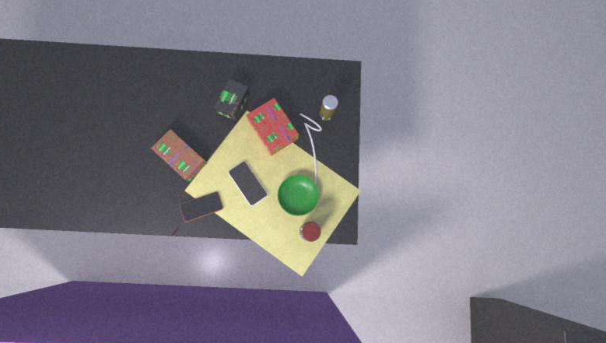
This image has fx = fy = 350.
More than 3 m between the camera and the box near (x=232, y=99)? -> no
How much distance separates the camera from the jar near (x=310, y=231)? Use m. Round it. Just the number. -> 1.2
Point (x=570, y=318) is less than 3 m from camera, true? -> yes
